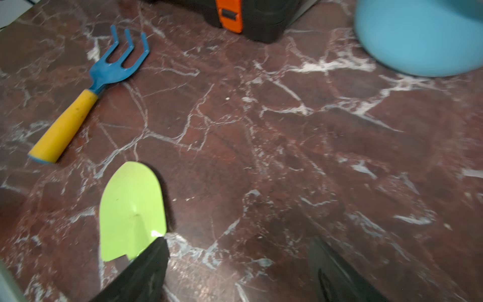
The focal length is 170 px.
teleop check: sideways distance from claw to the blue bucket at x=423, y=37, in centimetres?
Close to 18.7 centimetres to the right.

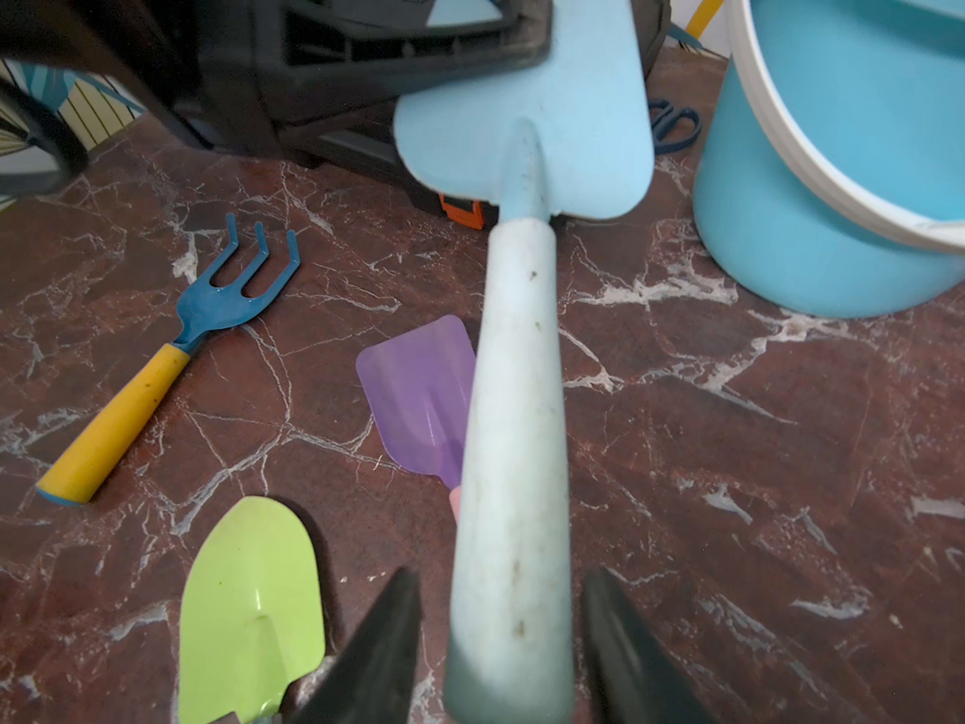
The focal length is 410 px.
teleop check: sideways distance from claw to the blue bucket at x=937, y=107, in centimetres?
Close to 16.3 centimetres to the right.

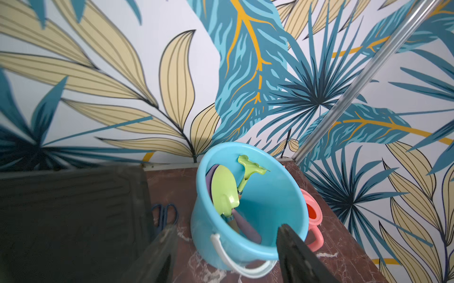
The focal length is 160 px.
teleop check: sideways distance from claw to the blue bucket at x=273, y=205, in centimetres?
Close to 10.9 centimetres to the right.

